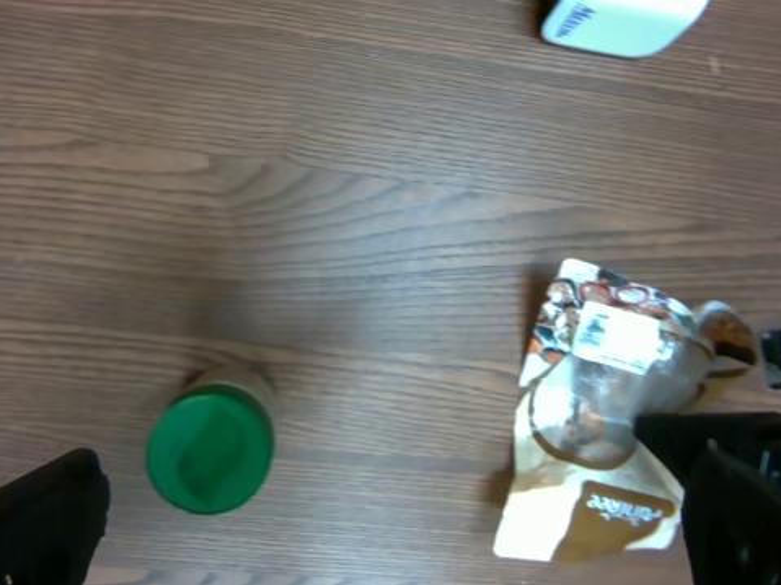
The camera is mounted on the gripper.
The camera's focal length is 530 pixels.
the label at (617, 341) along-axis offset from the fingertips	0.24 m
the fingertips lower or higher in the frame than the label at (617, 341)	lower
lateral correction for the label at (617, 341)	right
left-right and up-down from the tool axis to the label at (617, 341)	0.17 m right / 0.12 m down
